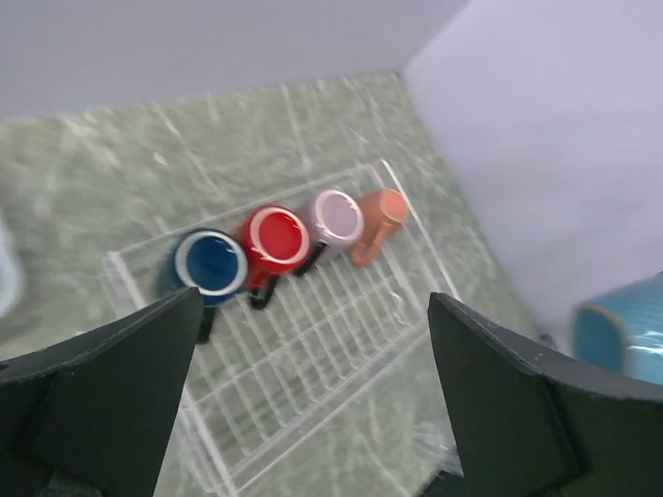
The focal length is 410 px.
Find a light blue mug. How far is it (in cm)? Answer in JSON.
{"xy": [617, 326], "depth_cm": 22.4}
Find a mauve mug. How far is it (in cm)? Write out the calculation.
Position in the image: (333, 216)
Endpoints: (307, 203), (335, 255)
Span in the image = sqrt((335 - 307)^2 + (255 - 203)^2) = 59 px
True span ≈ 8.0 cm
Depth = focal length * true span / span in the image = 410 * 8.0 / 59 = 55.6 cm
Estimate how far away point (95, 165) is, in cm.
52.1
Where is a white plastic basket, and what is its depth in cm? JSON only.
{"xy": [280, 368], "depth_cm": 56.4}
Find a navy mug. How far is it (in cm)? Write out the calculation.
Position in the image: (208, 261)
Endpoints: (168, 257), (229, 298)
Span in the image = sqrt((229 - 168)^2 + (298 - 257)^2) = 73 px
True span ≈ 7.4 cm
Depth = focal length * true span / span in the image = 410 * 7.4 / 73 = 41.6 cm
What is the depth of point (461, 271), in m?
0.833
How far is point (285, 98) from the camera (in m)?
0.730
